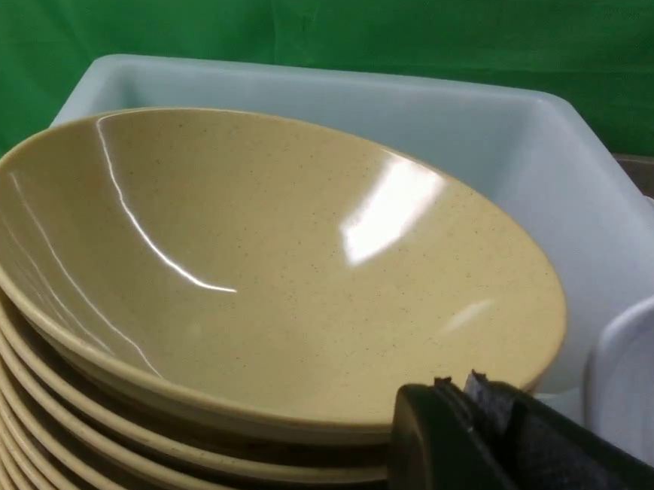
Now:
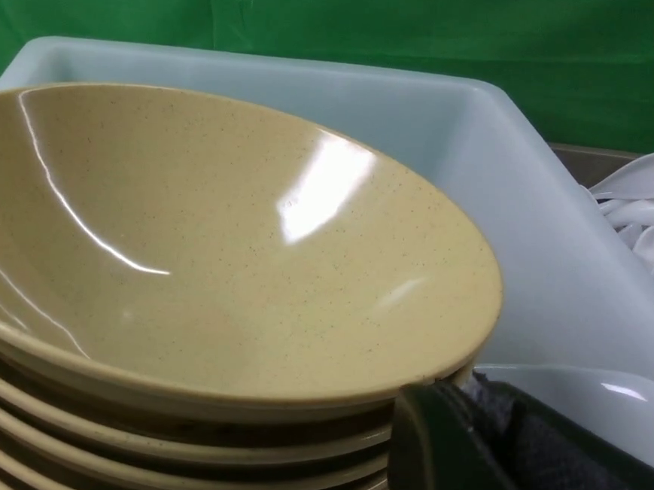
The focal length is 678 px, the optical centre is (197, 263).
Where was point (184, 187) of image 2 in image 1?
[248, 206]
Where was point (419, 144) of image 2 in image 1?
[481, 157]
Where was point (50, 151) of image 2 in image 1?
[123, 173]
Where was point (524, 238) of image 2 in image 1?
[592, 255]
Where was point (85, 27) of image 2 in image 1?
[148, 44]
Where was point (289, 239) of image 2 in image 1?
[351, 258]
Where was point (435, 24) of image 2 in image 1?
[499, 36]
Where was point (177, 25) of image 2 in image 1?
[238, 41]
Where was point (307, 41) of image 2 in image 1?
[367, 55]
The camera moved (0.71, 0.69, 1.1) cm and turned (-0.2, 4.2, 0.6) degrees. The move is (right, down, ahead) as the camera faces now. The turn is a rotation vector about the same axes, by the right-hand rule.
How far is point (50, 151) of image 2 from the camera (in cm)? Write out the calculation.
In image 1: (123, 173)
Lens distortion: small
Corrected for the turn = (123, 173) rotated by (0.2, -4.2, -0.6) degrees = (71, 171)
Disparity in x = 71 - 50 = 21 px
Pixels from centre = 71 - 197 = -126 px
Depth = (focal length * move right - pixels from centre * move ahead) / disparity = (678 * 0.71 - (-126) * 1.1) / 21 = (481.38 - (-138.6)) / 21 = 619.98 / 21 = 29.5 cm
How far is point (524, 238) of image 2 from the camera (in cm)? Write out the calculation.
In image 1: (592, 255)
Lens distortion: small
Corrected for the turn = (592, 255) rotated by (0.2, -4.2, -0.6) degrees = (528, 249)
Disparity in y = 249 - 238 = 11 px
Pixels from centre = 249 - 263 = -14 px
Depth = (focal length * move down - pixels from centre * move ahead) / disparity = (678 * 0.69 - (-14) * 1.1) / 11 = (467.82 - (-15.4)) / 11 = 483.22 / 11 = 43.9 cm
